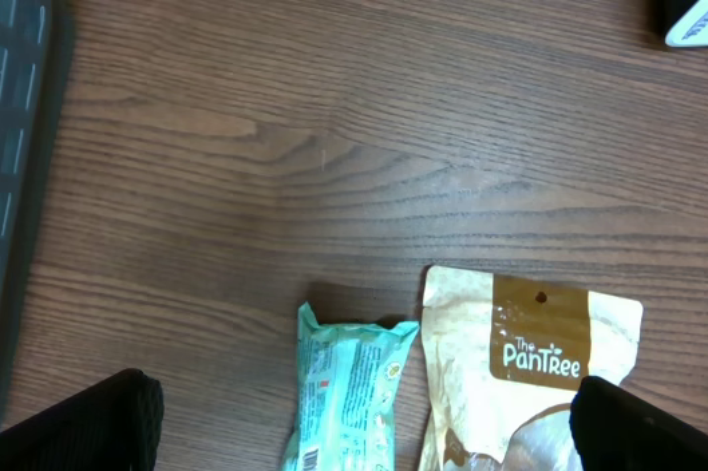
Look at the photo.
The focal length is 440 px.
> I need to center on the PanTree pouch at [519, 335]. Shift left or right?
Confirmed: right.
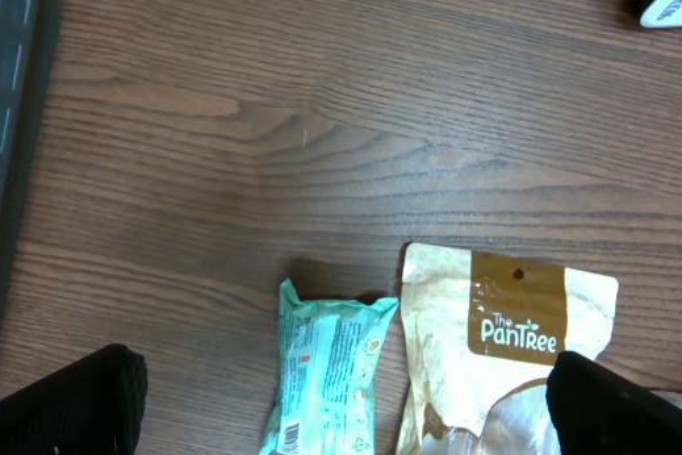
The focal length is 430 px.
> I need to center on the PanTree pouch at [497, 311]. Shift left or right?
Confirmed: right.
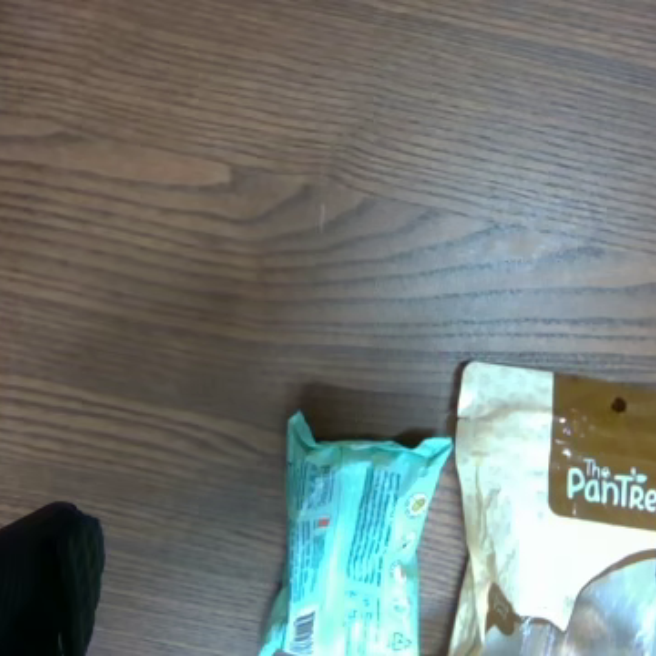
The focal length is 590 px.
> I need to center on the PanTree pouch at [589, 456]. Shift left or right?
Confirmed: right.
